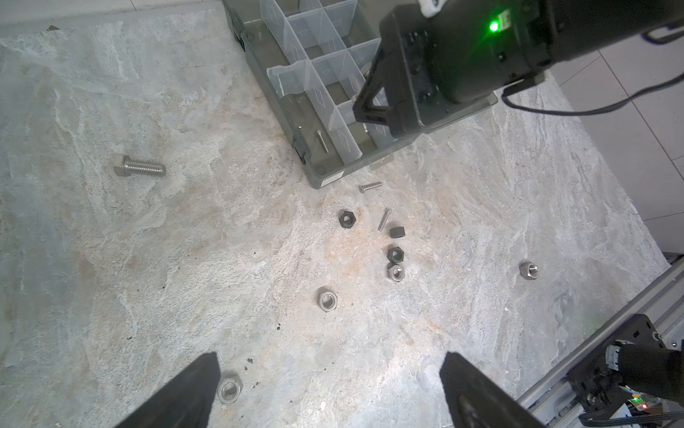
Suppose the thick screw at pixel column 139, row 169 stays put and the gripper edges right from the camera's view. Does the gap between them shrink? No
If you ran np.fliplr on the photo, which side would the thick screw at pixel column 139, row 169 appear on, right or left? Right
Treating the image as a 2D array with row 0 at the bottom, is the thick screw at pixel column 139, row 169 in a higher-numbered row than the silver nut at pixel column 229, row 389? Yes
